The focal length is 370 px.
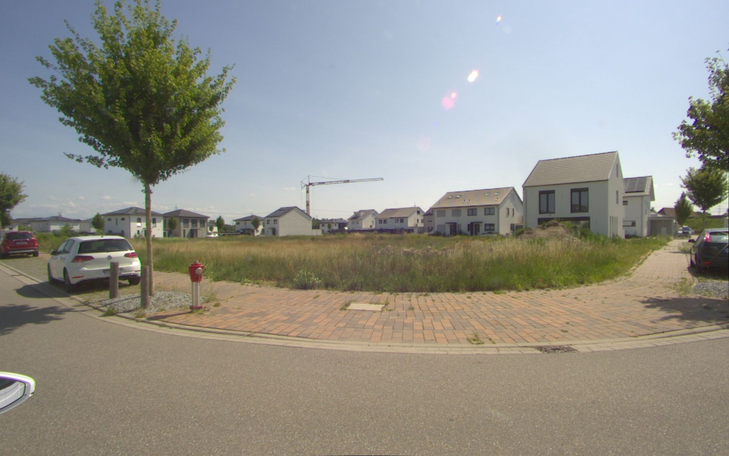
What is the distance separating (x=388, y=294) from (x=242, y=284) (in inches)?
177

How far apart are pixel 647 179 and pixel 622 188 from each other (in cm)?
2016

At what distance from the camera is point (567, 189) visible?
126 ft

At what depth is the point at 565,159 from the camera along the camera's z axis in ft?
144

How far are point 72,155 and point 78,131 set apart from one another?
38.2 inches

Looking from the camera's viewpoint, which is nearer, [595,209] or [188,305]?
[188,305]

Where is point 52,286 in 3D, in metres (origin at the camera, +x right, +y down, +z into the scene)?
(-9.48, 1.51, 11.30)

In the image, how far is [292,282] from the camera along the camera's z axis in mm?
10427

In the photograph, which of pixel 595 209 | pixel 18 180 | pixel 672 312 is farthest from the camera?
pixel 595 209

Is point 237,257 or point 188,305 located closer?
point 188,305

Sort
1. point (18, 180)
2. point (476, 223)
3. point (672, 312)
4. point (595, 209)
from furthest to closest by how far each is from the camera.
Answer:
point (476, 223), point (595, 209), point (18, 180), point (672, 312)

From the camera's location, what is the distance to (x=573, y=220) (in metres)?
38.2

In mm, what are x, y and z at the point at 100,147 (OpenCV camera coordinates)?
(-5610, -1781, 7910)

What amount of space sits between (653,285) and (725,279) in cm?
351

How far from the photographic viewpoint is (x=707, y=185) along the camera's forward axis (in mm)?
23273

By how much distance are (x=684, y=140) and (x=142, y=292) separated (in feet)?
48.8

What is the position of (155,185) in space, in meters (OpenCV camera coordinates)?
(-4.90, -1.11, 8.72)

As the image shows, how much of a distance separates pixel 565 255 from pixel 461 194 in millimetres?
66137

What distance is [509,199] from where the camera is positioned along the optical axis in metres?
72.0

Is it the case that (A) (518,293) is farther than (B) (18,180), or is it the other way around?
(B) (18,180)

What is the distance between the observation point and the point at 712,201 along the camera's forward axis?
925 inches

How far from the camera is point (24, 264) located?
1840cm

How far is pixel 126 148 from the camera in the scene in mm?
7989
